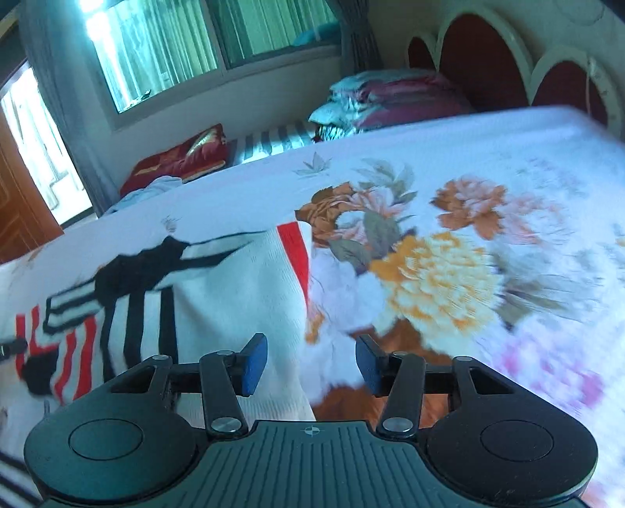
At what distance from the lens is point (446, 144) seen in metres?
0.38

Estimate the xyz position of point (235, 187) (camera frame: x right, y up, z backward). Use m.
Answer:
(-0.120, 0.127, -0.427)

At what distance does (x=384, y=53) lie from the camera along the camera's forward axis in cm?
138.6

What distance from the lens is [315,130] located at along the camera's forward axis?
1.43m

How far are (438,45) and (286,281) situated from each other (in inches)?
60.92

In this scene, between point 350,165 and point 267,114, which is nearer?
point 350,165

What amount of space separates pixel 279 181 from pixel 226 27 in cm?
176.7

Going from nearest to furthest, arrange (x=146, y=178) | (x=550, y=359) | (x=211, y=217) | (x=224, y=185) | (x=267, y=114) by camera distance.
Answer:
1. (x=550, y=359)
2. (x=211, y=217)
3. (x=224, y=185)
4. (x=146, y=178)
5. (x=267, y=114)

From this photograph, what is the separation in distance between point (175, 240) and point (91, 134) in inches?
74.78

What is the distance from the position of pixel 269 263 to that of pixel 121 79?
7.129 ft

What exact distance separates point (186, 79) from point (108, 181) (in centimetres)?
85.9

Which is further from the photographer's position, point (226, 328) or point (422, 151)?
point (422, 151)

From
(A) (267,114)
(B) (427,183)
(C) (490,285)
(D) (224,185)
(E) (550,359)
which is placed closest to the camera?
(E) (550,359)

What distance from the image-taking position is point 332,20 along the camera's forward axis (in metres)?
1.49

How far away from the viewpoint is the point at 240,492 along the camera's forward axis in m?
0.04

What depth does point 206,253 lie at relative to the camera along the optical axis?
1.043 feet

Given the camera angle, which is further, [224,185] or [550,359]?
[224,185]

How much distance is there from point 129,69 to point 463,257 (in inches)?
89.62

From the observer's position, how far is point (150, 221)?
0.42 metres

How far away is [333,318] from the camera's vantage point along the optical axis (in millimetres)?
227

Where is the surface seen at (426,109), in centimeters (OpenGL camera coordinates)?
(36.2, 51.1, -77.2)

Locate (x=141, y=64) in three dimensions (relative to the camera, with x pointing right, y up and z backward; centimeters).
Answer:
(-118.6, 142.5, -136.9)

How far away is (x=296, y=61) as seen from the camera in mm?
1430
